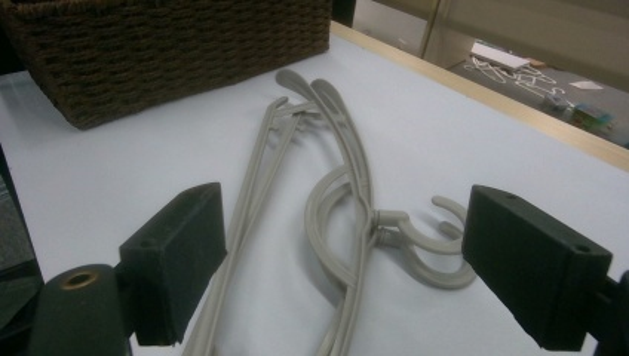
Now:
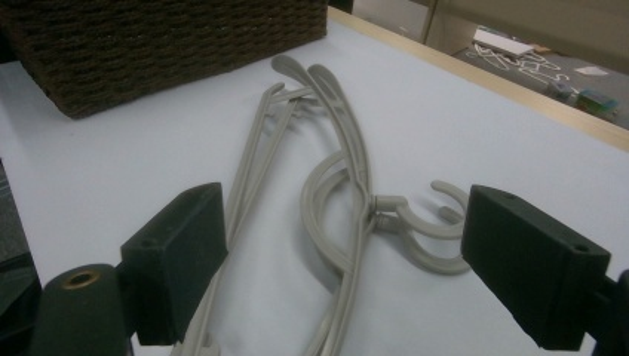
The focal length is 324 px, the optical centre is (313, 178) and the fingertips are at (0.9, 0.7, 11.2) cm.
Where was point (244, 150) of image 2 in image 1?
[248, 163]
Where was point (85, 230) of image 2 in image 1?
[89, 236]
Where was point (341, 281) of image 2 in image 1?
[344, 295]
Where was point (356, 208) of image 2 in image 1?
[359, 222]
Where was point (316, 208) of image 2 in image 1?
[320, 221]
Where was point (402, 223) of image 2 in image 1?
[404, 237]
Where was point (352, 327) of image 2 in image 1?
[355, 340]
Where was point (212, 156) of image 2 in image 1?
[217, 169]
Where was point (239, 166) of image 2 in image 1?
[244, 179]
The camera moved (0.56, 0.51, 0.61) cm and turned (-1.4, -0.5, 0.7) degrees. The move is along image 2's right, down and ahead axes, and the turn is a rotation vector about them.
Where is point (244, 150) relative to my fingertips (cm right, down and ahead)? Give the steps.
Match in image 1: (248, 163)
Lens distortion: small
Without the rotation = (248, 163) rotated by (1.4, 0.5, -0.7) degrees = (251, 156)
Parallax in x = 251 − 244 = 7 px, too small to triangulate
Depth by eye ≈ 30.6 cm
Right of the camera = (x − centre x) × depth / focal length = (244 − 313) × 30.6 / 324 = -6.5 cm
Down from the camera = (y − centre y) × depth / focal length = (150 − 178) × 30.6 / 324 = -2.6 cm
From the fingertips = (right, down, depth) − fingertips = (-6.5, -2.6, 30.6) − (0.9, 0.7, 11.2) = (-7.4, -3.3, 19.4) cm
Between the fingers? no
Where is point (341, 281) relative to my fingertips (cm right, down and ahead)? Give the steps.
Match in image 1: (344, 295)
Lens distortion: small
Without the rotation = (344, 295) rotated by (1.4, 0.5, -0.7) degrees = (348, 286)
Parallax in x = 348 − 341 = 7 px, too small to triangulate
Depth by eye ≈ 22.0 cm
Right of the camera = (x − centre x) × depth / focal length = (341 − 313) × 22.0 / 324 = 1.9 cm
Down from the camera = (y − centre y) × depth / focal length = (281 − 178) × 22.0 / 324 = 7.0 cm
From the fingertips = (right, down, depth) − fingertips = (1.9, 7.0, 22.0) − (0.9, 0.7, 11.2) = (1.0, 6.3, 10.8) cm
Between the fingers? no
